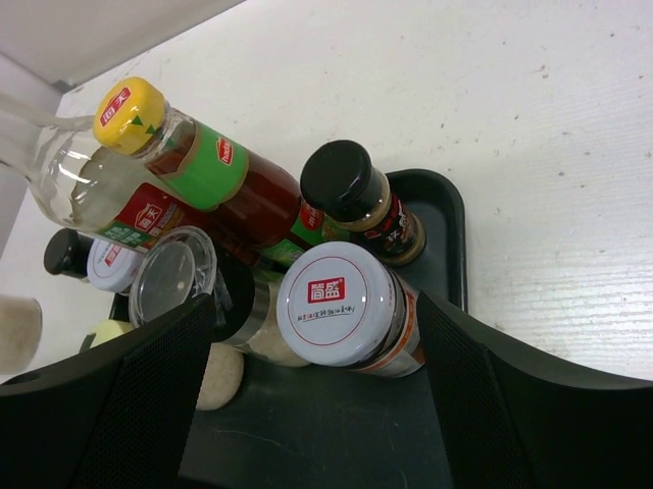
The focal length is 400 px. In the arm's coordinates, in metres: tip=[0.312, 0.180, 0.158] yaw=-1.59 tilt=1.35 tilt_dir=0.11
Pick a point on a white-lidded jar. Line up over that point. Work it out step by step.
White-lidded jar: at (345, 310)
Going straight down, the gripper lands at: (364, 325)
Offset right in the image: about -0.009 m
Offset up in the image: about 0.008 m
Image right, in the arm's axes = (cos(yaw), sin(yaw)) = (cos(-1.59), sin(-1.59)) = (-0.019, -1.000)
Image up, in the arm's axes = (-sin(yaw), cos(yaw)) = (1.000, -0.019)
Move = offset right * image right + offset up * image up = -0.009 * (-0.019, -1.000) + 0.008 * (1.000, -0.019) = (0.008, 0.009) m
Target = tip + move = (0.312, 0.180) + (0.008, 0.009) = (0.320, 0.189) m
Length of the move = sqrt(0.008^2 + 0.009^2) = 0.012 m
Already lined up (within 0.02 m)? 0.012 < 0.02, so yes
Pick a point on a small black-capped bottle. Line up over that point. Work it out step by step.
Small black-capped bottle: at (341, 183)
Going straight down, the gripper lands at: (364, 325)
Offset right in the image: about -0.003 m
Offset up in the image: about 0.071 m
Image right, in the arm's axes = (cos(yaw), sin(yaw)) = (cos(-1.59), sin(-1.59)) = (-0.019, -1.000)
Image up, in the arm's axes = (-sin(yaw), cos(yaw)) = (1.000, -0.019)
Move = offset right * image right + offset up * image up = -0.003 * (-0.019, -1.000) + 0.071 * (1.000, -0.019) = (0.071, 0.002) m
Target = tip + move = (0.312, 0.180) + (0.071, 0.002) = (0.383, 0.182) m
Length of the move = sqrt(0.071^2 + 0.002^2) = 0.071 m
Already lined up (within 0.02 m)? 0.071 >= 0.02, so no
